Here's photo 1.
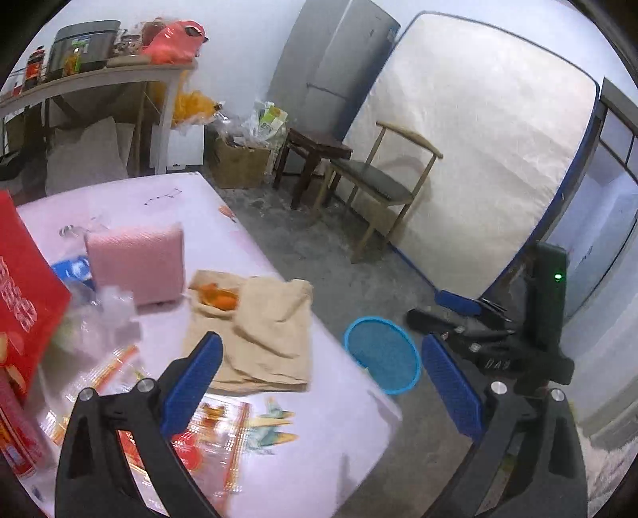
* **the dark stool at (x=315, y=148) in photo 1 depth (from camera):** 1.20 m
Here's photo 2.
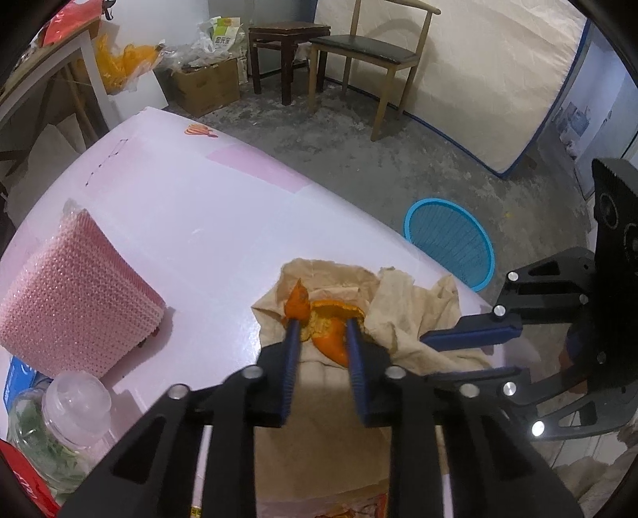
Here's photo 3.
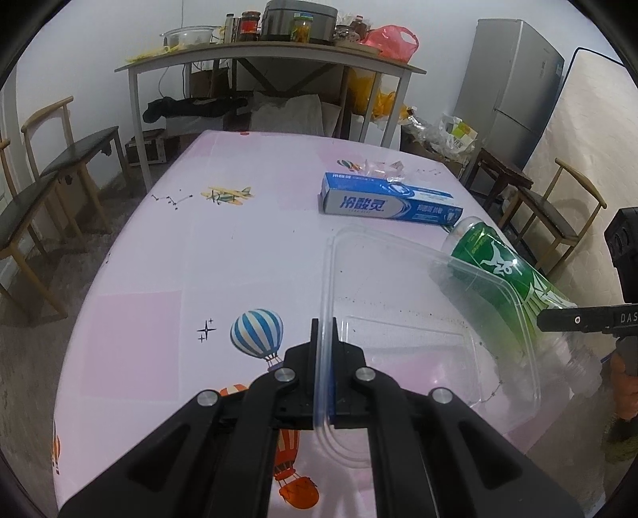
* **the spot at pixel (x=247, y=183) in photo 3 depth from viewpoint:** 0.33 m
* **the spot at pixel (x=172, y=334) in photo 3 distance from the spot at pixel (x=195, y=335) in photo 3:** 0.02 m
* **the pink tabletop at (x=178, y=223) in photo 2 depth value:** 0.17 m
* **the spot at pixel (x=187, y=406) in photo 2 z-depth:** 0.06 m
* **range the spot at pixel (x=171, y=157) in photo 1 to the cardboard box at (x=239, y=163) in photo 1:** 0.47 m
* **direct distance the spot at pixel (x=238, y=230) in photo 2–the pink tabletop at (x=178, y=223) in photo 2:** 0.05 m
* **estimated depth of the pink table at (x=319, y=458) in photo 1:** 0.17 m
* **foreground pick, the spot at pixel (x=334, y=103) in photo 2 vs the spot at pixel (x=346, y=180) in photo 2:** the spot at pixel (x=346, y=180) in photo 2
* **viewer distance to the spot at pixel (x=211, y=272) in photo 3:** 0.21 m
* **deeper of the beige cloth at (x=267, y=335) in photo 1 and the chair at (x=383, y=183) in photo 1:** the chair
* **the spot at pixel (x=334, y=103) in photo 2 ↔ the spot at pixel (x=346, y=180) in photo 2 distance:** 0.63 m
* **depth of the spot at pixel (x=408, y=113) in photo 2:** 1.09 m
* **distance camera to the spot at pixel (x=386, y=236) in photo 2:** 0.19 m
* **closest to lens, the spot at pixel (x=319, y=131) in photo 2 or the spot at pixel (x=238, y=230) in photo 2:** the spot at pixel (x=238, y=230) in photo 2
